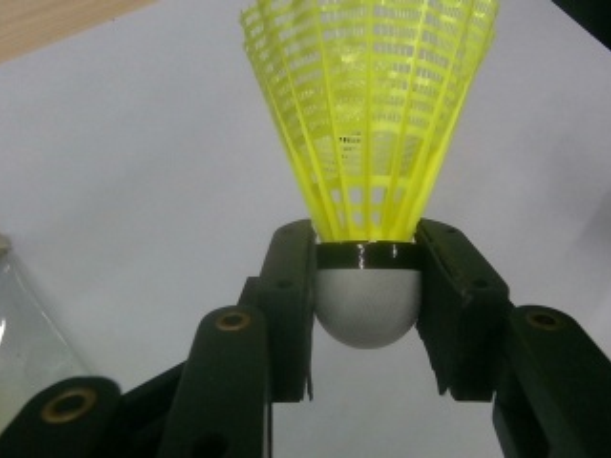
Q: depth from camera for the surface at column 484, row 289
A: From the lens, the surface at column 484, row 289 is about 2.8in away.
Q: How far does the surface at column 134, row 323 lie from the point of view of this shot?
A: From the viewpoint of this photo, the surface at column 134, row 323 is 9.8in away.
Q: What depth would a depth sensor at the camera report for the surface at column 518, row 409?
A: The surface at column 518, row 409 lies at roughly 2.7in from the camera.
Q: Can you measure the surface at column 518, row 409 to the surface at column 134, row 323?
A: The distance of the surface at column 518, row 409 from the surface at column 134, row 323 is about 9.0in.
